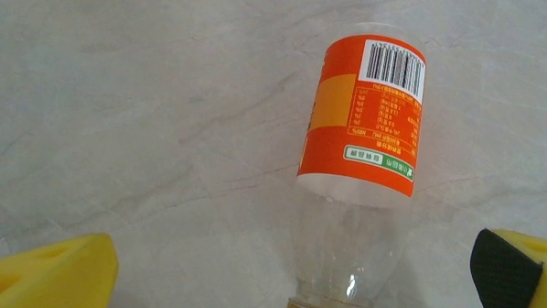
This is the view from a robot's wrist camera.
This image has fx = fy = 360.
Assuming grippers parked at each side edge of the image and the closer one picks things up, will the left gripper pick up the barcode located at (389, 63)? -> no
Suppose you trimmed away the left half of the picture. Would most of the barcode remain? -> yes
